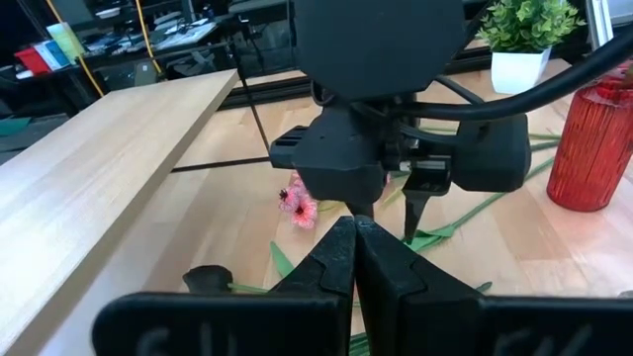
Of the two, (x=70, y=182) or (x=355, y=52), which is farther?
(x=70, y=182)

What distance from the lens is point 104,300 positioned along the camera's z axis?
34.3cm

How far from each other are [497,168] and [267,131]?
44.9cm

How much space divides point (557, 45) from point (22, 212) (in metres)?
0.781

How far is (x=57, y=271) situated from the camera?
0.174 metres

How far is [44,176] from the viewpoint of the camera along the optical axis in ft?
0.895

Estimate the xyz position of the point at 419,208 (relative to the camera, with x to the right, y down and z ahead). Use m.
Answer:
(0.075, 0.020, 0.239)

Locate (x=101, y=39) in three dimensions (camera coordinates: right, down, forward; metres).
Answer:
(-1.521, -0.995, 2.211)

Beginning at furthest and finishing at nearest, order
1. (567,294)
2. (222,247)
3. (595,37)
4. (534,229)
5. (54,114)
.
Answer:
(54,114), (595,37), (222,247), (534,229), (567,294)

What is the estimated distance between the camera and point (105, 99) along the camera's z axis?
16.68 inches

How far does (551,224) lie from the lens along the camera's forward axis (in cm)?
30.5

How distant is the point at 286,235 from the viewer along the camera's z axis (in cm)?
36.4

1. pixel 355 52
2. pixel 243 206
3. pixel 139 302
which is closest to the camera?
pixel 139 302

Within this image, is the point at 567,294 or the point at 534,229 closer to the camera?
the point at 567,294

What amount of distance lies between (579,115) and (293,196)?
274 mm

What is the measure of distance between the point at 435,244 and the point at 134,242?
0.366 metres

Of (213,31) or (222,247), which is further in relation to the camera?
(213,31)

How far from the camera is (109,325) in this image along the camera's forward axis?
37 millimetres

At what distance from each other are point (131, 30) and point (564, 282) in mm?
2753

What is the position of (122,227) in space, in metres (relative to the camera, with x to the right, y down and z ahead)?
(-0.127, 0.030, 0.205)

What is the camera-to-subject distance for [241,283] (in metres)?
0.325

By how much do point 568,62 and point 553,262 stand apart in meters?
0.479

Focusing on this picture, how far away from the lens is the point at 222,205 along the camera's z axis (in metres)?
0.435
